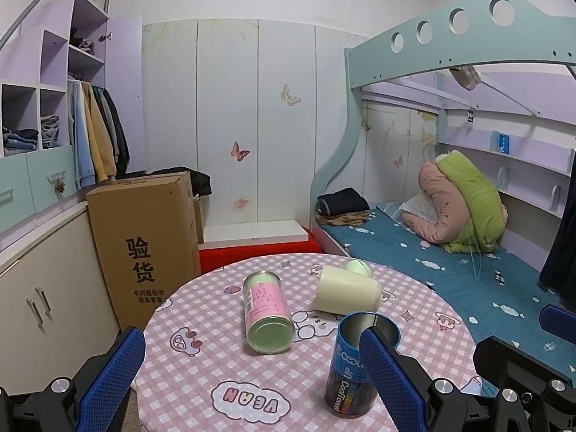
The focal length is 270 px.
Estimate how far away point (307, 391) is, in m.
0.302
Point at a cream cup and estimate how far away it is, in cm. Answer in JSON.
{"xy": [347, 295], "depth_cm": 40.4}
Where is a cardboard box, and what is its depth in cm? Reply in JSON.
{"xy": [150, 246], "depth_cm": 111.3}
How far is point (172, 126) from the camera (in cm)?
155.2
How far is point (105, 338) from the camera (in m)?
1.115
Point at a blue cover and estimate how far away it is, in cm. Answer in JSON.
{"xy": [474, 277], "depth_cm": 99.0}
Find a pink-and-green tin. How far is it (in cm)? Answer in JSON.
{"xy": [267, 312], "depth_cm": 35.3}
